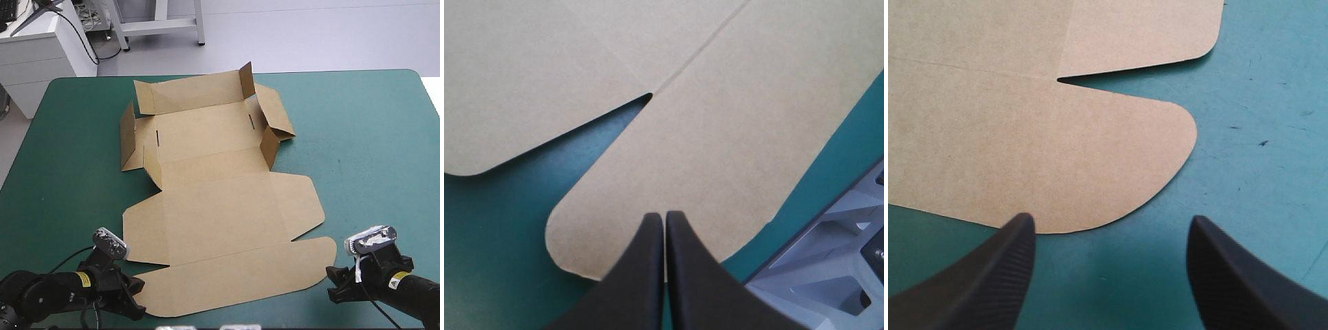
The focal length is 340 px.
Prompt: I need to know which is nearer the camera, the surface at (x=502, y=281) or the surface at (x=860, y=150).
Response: the surface at (x=502, y=281)

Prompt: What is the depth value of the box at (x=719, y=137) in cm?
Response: 20.7 centimetres

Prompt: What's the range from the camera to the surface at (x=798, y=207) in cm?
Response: 21.3 centimetres

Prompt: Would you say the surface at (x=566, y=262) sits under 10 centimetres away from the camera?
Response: no

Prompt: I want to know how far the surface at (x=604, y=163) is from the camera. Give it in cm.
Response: 19.0 centimetres

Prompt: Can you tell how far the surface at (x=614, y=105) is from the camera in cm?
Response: 19.6 centimetres

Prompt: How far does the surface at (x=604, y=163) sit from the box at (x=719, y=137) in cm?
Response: 7.1 centimetres

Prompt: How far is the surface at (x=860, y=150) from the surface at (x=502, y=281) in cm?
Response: 22.9 centimetres

